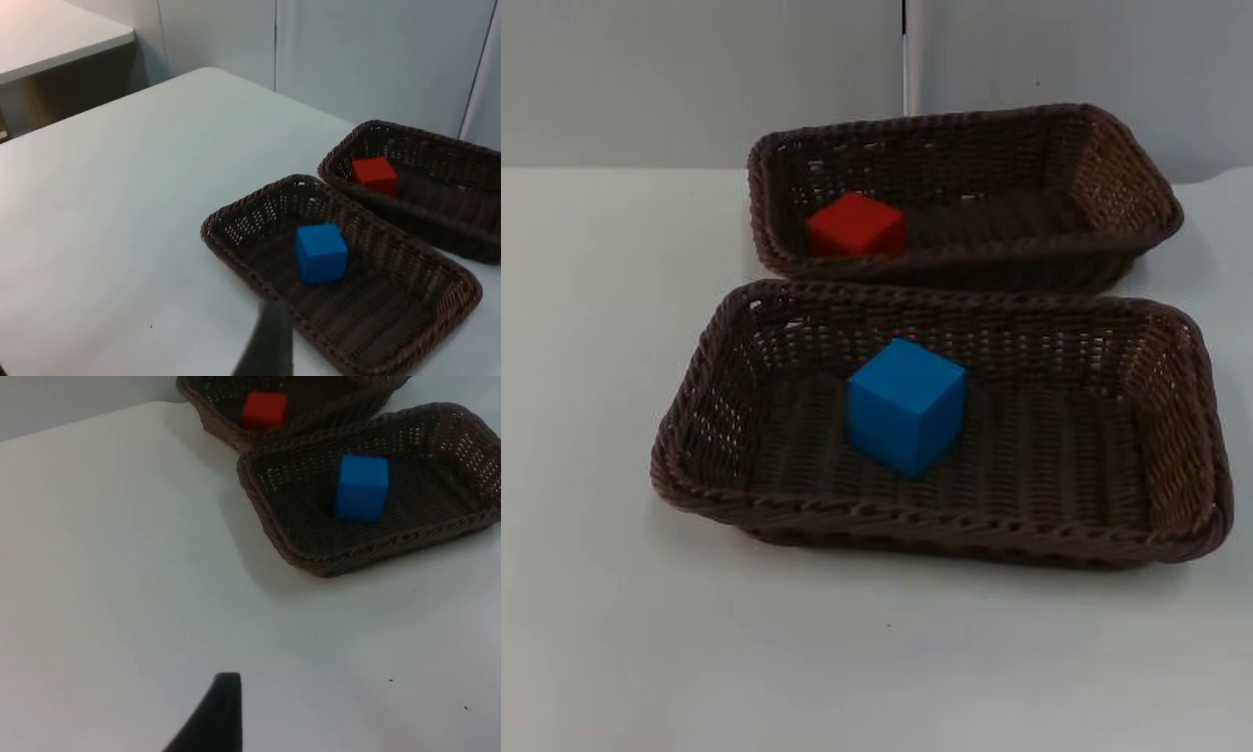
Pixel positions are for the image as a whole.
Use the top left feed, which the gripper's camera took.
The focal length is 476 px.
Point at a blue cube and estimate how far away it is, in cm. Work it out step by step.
Pixel: (321, 252)
Edge pixels: (318, 225), (325, 282)
Apparent size = √((325 − 318)² + (282 − 225)²) = 57 px
True size ≈ 6.9 cm
Depth = focal length × true size ÷ apparent size = 476 × 6.9 ÷ 57 = 57.6 cm
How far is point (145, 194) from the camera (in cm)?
75.0
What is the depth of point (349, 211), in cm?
61.5
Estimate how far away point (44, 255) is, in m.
0.65
